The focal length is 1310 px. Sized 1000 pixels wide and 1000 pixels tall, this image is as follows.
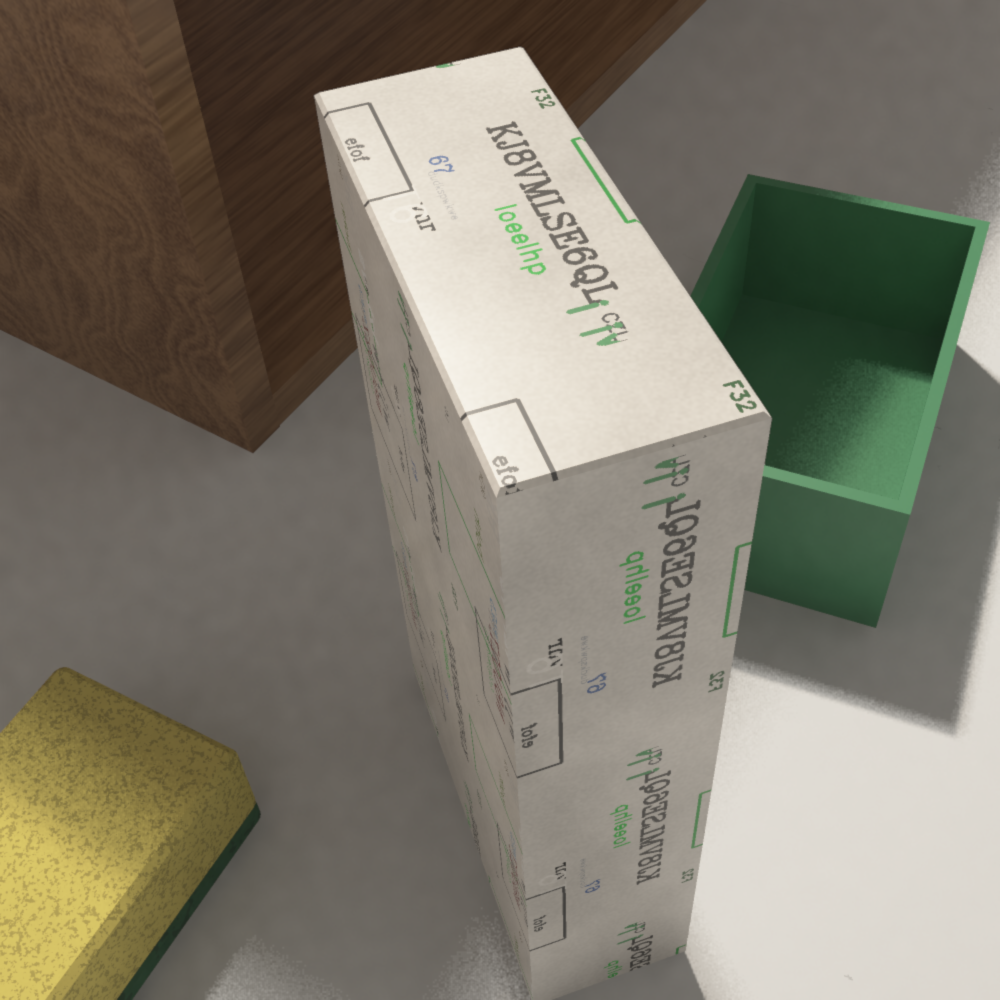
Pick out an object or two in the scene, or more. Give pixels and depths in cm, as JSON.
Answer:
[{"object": "box", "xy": [548, 499], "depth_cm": 16.5}]

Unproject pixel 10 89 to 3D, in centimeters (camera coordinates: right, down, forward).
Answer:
(-13.0, -10.9, 34.8)

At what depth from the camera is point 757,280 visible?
1.437ft

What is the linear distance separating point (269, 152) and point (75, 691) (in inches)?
9.79

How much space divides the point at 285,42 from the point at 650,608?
1.385 ft

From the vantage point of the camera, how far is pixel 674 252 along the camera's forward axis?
1.528ft

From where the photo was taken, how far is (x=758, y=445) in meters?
0.171

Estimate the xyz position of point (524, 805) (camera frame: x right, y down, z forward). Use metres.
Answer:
(0.004, 0.052, 0.223)

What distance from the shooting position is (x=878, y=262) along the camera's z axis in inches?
16.31

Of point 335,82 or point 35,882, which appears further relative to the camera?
point 335,82

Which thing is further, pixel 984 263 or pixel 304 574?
pixel 984 263

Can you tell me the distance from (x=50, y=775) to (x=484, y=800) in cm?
10.6

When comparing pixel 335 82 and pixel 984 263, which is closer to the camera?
pixel 984 263

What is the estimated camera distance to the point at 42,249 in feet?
1.307

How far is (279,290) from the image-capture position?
1.448 ft

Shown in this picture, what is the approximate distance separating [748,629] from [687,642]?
0.164 m

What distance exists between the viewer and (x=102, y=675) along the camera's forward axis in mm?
360

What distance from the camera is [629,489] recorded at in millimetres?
169
